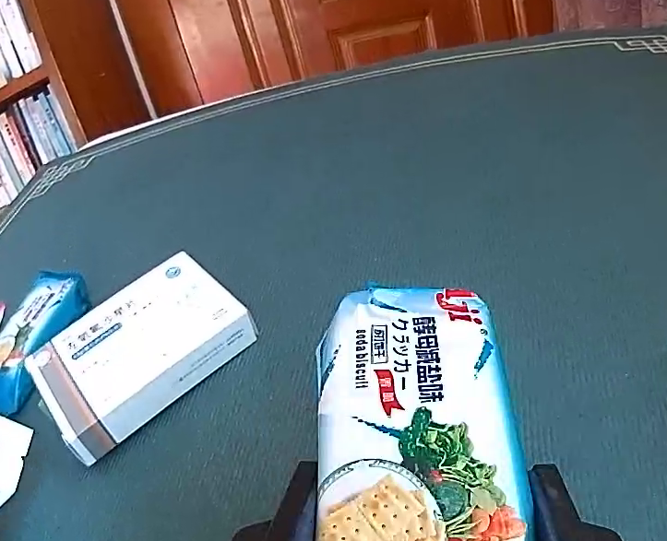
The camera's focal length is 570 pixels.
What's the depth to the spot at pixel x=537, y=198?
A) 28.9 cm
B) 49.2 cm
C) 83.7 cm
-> A
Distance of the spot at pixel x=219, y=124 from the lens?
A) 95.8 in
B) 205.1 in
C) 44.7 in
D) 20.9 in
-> D
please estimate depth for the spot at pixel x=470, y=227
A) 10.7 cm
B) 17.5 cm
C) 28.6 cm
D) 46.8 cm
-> C
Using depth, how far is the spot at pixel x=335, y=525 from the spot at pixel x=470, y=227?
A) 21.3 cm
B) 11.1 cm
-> A
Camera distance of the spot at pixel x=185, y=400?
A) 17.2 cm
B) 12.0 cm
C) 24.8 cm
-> C
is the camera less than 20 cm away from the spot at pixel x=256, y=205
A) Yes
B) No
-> B
